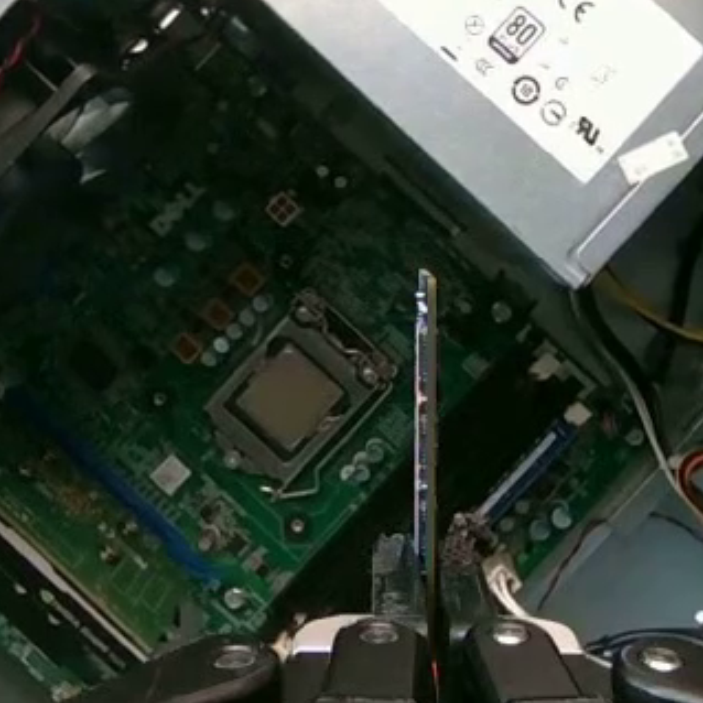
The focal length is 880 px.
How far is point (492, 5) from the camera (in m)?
0.204
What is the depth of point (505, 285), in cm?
35.3
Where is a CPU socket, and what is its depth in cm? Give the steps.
Location: (303, 388)
Endpoints: (244, 458), (353, 330)
Size in the image = sqrt((353 - 244)**2 + (458 - 330)**2) = 168 px
Actual size ~ 6.6 cm
Depth = focal length * actual size / size in the image = 880 * 6.6 / 168 = 34.6 cm
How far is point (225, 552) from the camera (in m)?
0.350
